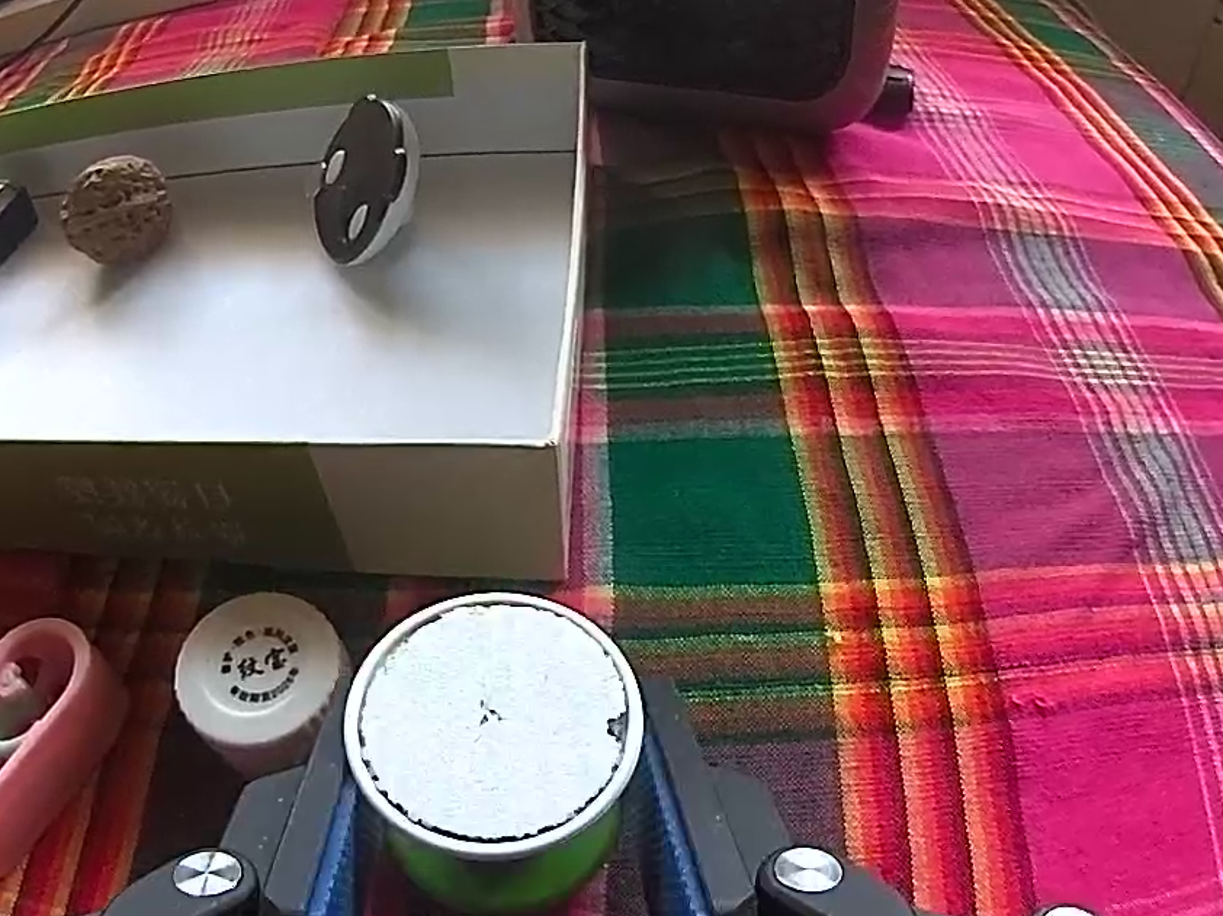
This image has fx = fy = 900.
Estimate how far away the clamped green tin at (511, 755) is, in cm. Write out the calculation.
True size ≈ 3.3 cm
Opposite edges: (344, 714), (630, 785)
Size in the image = √((630 - 344)² + (785 - 714)²) = 295 px
Depth = focal length · true size / size in the image = 900 · 3.3 / 295 = 10.1 cm
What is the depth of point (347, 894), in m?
0.086
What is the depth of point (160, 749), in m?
0.139
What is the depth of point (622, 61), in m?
0.235
